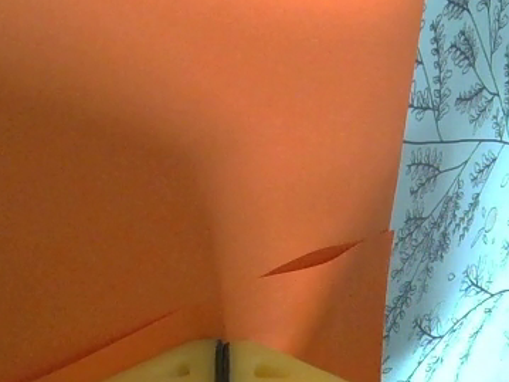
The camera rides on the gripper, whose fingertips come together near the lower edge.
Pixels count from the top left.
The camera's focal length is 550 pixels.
- the orange sheet at <152, 24> vert. offset from the gripper's centerline, wrist cam (cm; positive means down): -5.7
- fingertip-to-orange sheet at <152, 24> lateral offset (cm; positive means right): -0.9
